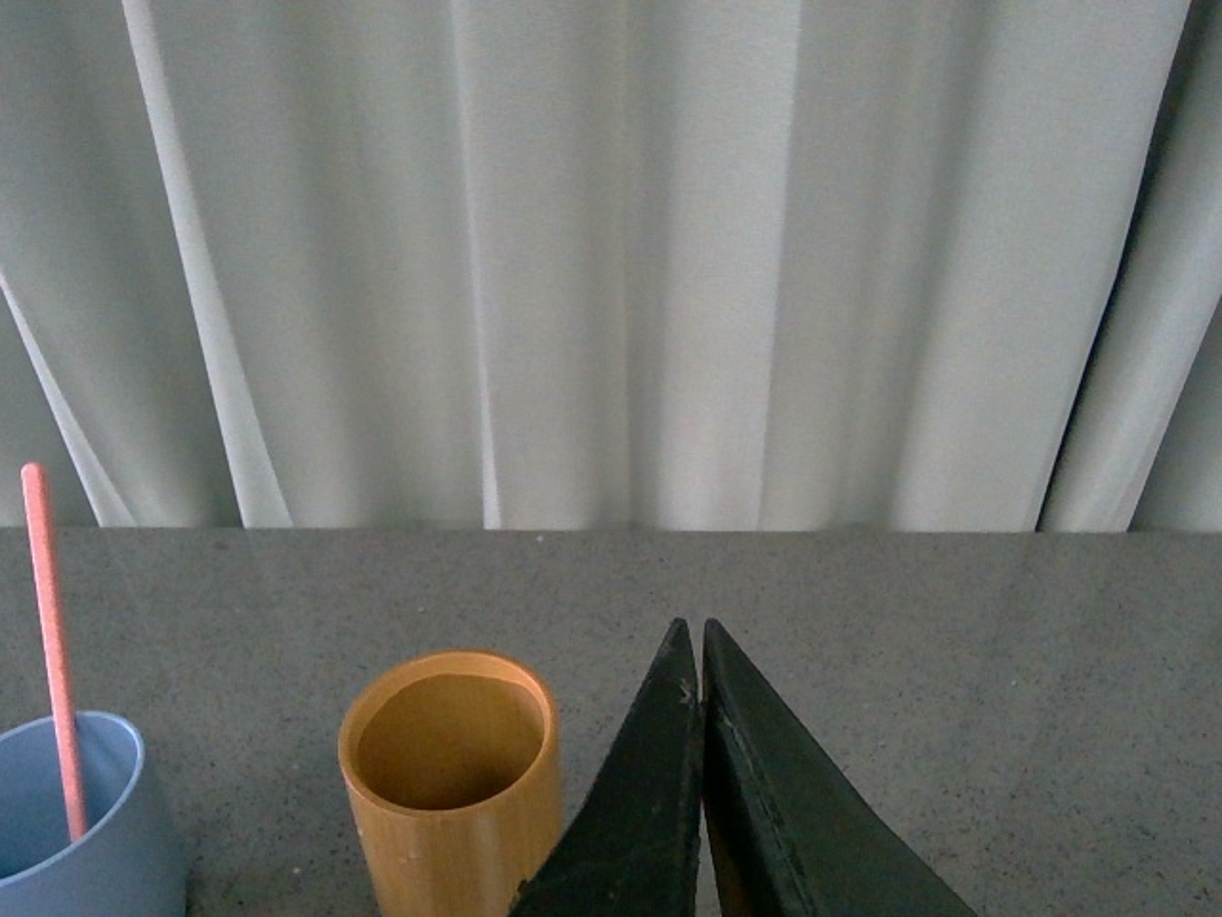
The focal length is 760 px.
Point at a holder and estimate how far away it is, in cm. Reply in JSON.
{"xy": [451, 782], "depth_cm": 34.0}
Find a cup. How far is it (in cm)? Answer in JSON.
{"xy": [119, 858], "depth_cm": 28.9}
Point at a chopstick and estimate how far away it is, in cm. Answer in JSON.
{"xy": [54, 648], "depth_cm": 31.3}
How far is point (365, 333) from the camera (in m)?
0.571
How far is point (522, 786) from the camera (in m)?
0.266
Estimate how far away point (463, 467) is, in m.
0.642
